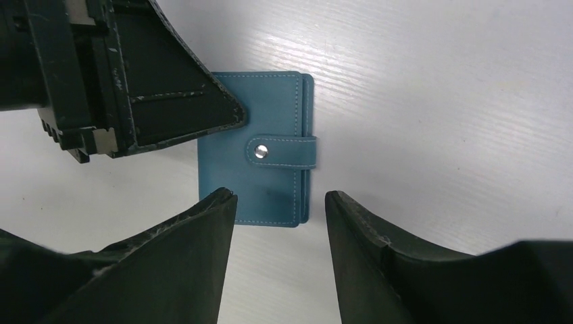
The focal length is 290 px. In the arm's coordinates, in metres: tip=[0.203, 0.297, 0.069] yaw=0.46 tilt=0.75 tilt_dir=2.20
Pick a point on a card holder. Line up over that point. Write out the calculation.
Card holder: at (257, 158)
Spot straight below the gripper: (291, 179)
Error right in the picture ≈ -0.022 m
Error up in the picture ≈ 0.013 m
Picture right, in the arm's axes = (cos(yaw), sin(yaw)) = (cos(0.46), sin(0.46)) = (0.896, 0.444)
Picture up, in the arm's axes = (-sin(yaw), cos(yaw)) = (-0.444, 0.896)
Move = error right × picture right + error up × picture up = -0.022 × (0.896, 0.444) + 0.013 × (-0.444, 0.896) = (-0.025, 0.002) m
Goal = tip + move = (0.203, 0.297) + (-0.025, 0.002) = (0.178, 0.299) m
Length of the move = √((-0.025)² + 0.002²) = 0.025 m
Lined up already (within 0.02 m)? 0.025 ≥ 0.02, so no
